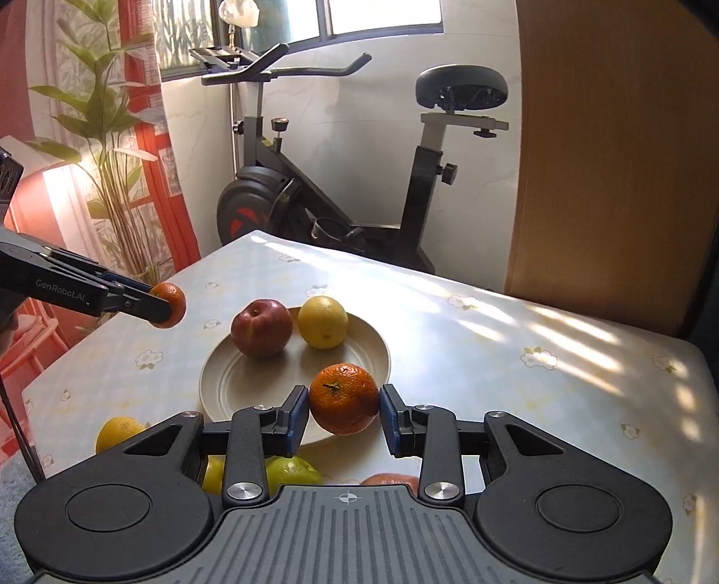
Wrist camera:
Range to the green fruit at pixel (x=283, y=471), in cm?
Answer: 22.0 centimeters
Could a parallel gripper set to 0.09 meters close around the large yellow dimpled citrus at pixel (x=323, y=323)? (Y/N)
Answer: Y
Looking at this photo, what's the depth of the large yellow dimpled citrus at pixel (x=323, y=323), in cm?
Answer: 35.1 centimeters
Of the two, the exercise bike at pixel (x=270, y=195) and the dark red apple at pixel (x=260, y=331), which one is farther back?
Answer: the exercise bike
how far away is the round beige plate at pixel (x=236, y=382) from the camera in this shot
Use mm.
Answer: 348 millimeters
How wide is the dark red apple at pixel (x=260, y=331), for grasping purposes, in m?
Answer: 0.068 meters
